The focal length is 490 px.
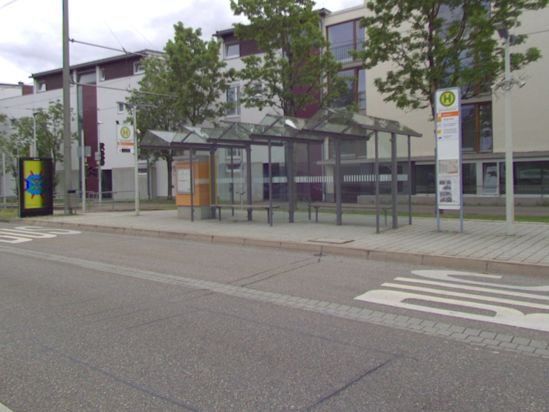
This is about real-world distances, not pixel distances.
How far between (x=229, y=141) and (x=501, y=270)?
806 cm

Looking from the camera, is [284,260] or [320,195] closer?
[284,260]

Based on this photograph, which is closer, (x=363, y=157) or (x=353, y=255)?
(x=353, y=255)

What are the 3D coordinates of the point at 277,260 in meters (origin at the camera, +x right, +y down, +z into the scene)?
(0.04, 0.97, 9.19)

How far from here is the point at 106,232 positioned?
14.1m

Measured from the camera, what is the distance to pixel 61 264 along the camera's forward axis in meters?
9.40

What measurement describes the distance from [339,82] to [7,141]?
37010mm

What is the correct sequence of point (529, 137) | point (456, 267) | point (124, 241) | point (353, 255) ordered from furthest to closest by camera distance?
1. point (529, 137)
2. point (124, 241)
3. point (353, 255)
4. point (456, 267)

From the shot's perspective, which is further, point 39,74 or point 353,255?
point 39,74

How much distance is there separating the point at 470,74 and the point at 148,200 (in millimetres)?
25098

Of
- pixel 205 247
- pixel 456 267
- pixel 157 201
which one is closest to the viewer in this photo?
pixel 456 267

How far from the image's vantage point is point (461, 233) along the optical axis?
35.4 ft

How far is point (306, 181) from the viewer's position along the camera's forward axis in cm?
1332

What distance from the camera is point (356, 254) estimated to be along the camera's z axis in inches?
362

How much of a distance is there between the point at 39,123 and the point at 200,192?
27.1 m

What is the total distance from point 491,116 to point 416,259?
2068 cm

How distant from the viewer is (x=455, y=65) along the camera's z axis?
17.5 meters

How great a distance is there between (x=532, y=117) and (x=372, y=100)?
7.87 metres

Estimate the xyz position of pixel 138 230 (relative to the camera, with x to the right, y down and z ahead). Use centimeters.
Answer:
(-372, 65, 1322)

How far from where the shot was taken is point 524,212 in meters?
19.3

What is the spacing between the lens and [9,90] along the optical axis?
46.8 meters

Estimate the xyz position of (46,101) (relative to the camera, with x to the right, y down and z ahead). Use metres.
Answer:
(-20.07, -8.94, 41.42)

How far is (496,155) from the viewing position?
2249 cm
